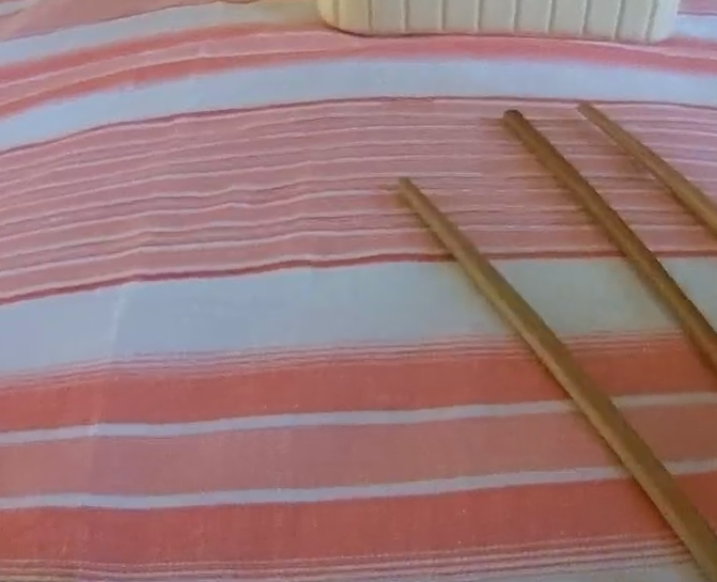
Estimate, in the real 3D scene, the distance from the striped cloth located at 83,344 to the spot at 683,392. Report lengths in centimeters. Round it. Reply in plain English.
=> About 14 centimeters apart.
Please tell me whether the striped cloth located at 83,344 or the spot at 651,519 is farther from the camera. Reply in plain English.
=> Looks like the striped cloth located at 83,344.
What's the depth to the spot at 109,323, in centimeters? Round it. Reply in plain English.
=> It's roughly 15 centimeters from the lens.
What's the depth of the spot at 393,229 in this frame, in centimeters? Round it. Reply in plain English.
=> Roughly 17 centimeters.
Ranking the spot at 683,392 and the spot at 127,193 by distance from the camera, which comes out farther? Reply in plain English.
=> The spot at 127,193 is the more distant one.
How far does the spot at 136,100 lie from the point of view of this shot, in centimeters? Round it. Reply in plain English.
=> Roughly 23 centimeters.
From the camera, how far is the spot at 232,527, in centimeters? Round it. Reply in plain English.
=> About 12 centimeters.
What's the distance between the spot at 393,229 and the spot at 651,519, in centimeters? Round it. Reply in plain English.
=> 10 centimeters or so.
